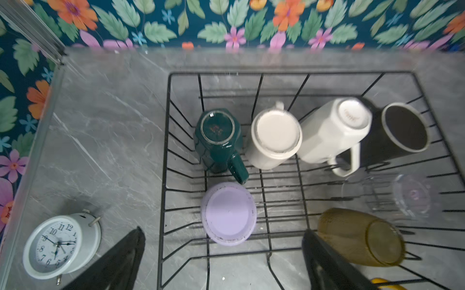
Should I tell a person facing the camera to turn to their right from the black mug located at [398, 137] to find the lilac tumbler?
1: yes
2: no
1
To approach the black mug located at [398, 137] from its side facing away from the gripper, should you come in from the left or right, in the camera's view?
1: right
2: left
1
If a gradient fades the image to black at its bottom edge, which of the black mug located at [398, 137] or the lilac tumbler would be dimmed more?
1: the lilac tumbler
2: the black mug
1
